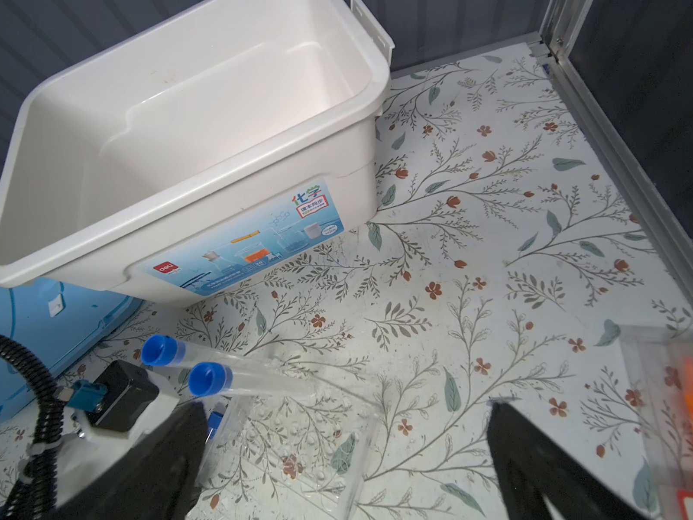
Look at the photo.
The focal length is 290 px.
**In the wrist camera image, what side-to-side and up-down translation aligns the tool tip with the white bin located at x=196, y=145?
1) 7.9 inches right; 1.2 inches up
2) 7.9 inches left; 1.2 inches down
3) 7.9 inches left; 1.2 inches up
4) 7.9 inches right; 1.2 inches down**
3)

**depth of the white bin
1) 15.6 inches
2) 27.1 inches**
1)

